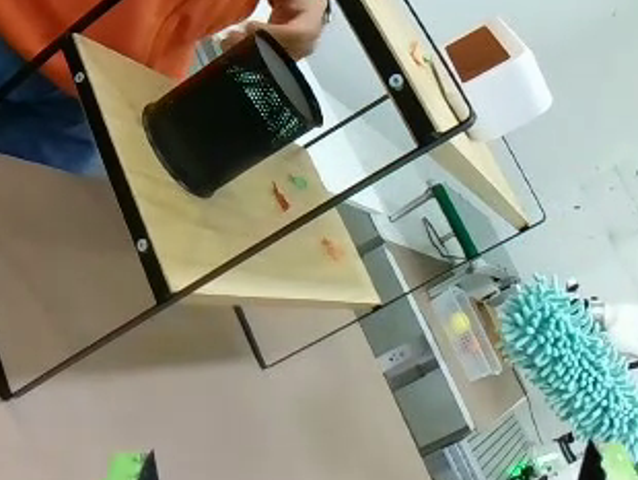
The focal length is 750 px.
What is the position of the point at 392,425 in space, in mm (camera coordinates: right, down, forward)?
(128, 318, 1256)

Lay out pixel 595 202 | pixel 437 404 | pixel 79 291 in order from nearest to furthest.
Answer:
pixel 79 291 < pixel 437 404 < pixel 595 202

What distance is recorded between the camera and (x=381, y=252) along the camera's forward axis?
1685 millimetres

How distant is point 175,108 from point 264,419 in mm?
451

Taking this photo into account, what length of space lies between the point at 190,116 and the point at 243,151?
0.143 ft

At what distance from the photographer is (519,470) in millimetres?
2091

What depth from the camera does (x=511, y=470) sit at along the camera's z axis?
2062mm

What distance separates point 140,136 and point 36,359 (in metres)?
0.20

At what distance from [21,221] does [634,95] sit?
287.0 cm

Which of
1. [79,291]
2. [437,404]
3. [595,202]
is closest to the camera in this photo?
[79,291]

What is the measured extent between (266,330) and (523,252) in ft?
7.08

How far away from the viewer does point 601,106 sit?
2.96 m

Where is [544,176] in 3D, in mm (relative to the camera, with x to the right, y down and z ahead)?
(932, -265, 2987)

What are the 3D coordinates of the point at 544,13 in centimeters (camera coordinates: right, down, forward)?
(91.5, -91.1, 283.4)

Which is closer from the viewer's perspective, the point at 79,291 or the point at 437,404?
the point at 79,291

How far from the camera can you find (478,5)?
2.64 m

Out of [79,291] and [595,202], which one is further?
[595,202]

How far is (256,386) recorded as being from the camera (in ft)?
2.84

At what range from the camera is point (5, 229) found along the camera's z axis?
0.58 metres

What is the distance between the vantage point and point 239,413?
79.6cm

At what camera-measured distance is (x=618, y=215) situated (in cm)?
282.6

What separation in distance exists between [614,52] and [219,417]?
2.82 metres
